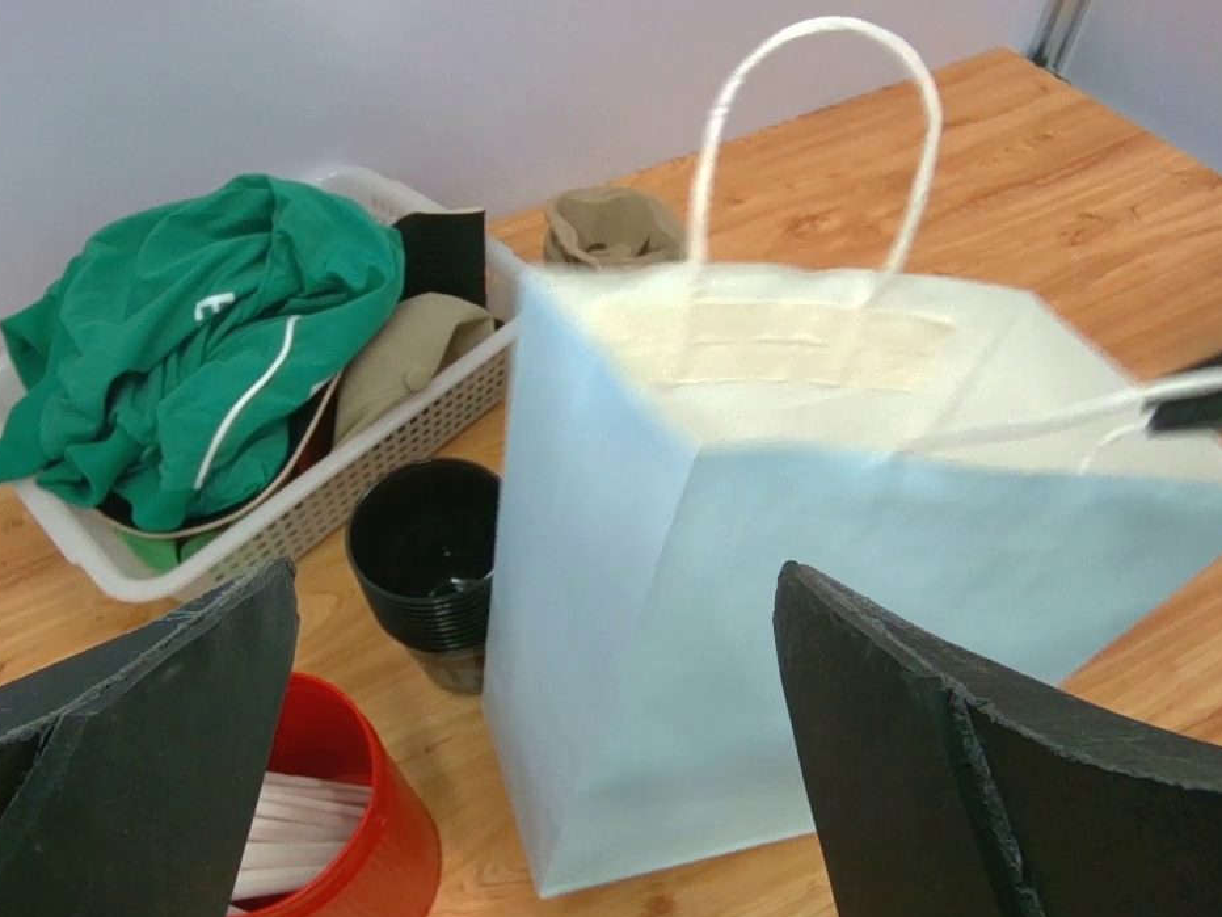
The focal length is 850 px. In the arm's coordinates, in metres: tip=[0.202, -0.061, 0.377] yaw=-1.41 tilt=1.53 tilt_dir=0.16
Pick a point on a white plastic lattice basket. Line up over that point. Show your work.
White plastic lattice basket: at (295, 520)
Spot straight below the gripper: below the image
Offset right in the image: about -0.183 m
Offset up in the image: about 0.232 m
Image right, in the arm's axes = (cos(yaw), sin(yaw)) = (cos(-1.41), sin(-1.41)) = (0.160, -0.987)
Image up, in the arm's axes = (-sin(yaw), cos(yaw)) = (0.987, 0.160)
Move = offset right * image right + offset up * image up = -0.183 * (0.160, -0.987) + 0.232 * (0.987, 0.160) = (0.200, 0.218) m
Target = tip + move = (0.202, -0.061) + (0.200, 0.218) = (0.402, 0.157) m
Length of the move = sqrt(0.200^2 + 0.218^2) = 0.296 m
Lined up before the move (within 0.02 m)? 0.296 >= 0.02, so no
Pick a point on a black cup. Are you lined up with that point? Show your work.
Black cup: at (424, 520)
Spot straight below the gripper: below the image
Offset right in the image: about -0.089 m
Offset up in the image: about 0.200 m
Image right, in the arm's axes = (cos(yaw), sin(yaw)) = (cos(-1.41), sin(-1.41)) = (0.160, -0.987)
Image up, in the arm's axes = (-sin(yaw), cos(yaw)) = (0.987, 0.160)
Move = offset right * image right + offset up * image up = -0.089 * (0.160, -0.987) + 0.200 * (0.987, 0.160) = (0.183, 0.120) m
Target = tip + move = (0.202, -0.061) + (0.183, 0.120) = (0.385, 0.059) m
Length of the move = sqrt(0.183^2 + 0.120^2) = 0.219 m
Lined up (within 0.02 m)? 0.219 >= 0.02, so no
